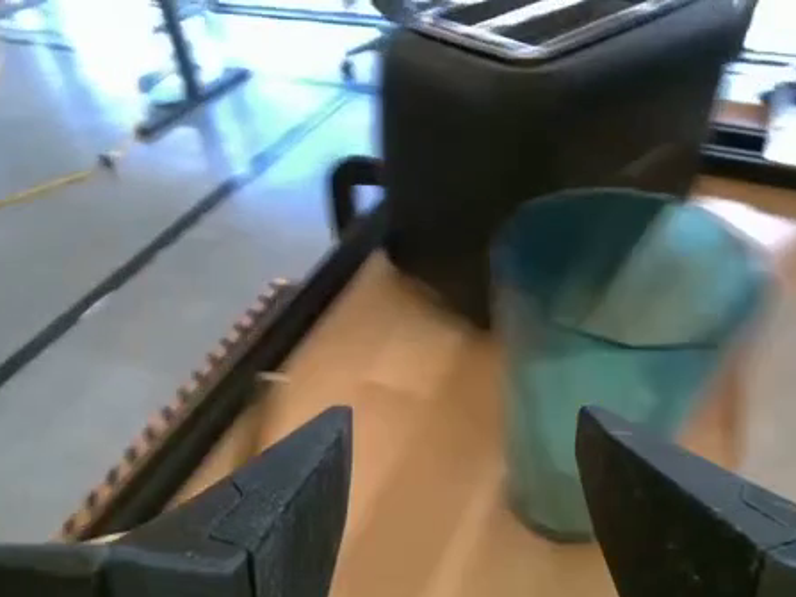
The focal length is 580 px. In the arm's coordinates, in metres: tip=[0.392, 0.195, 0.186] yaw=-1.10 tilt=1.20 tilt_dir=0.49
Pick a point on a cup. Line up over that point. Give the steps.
Cup: pixel (617, 357)
Going straight down, the gripper lands: below the picture
Error right in the picture ≈ 0.054 m
Error up in the picture ≈ 0.061 m
Picture right, in the arm's axes = (cos(yaw), sin(yaw)) = (cos(-1.10), sin(-1.10)) = (0.454, -0.891)
Picture up, in the arm's axes = (-sin(yaw), cos(yaw)) = (0.891, 0.454)
Move = error right × picture right + error up × picture up = 0.054 × (0.454, -0.891) + 0.061 × (0.891, 0.454) = (0.079, -0.020) m
Target = tip + move = (0.392, 0.195) + (0.079, -0.020) = (0.471, 0.175) m
Length of the move = √(0.079² + (-0.020)²) = 0.081 m
Lined up before moving (within 0.02 m)? 0.081 ≥ 0.02, so no
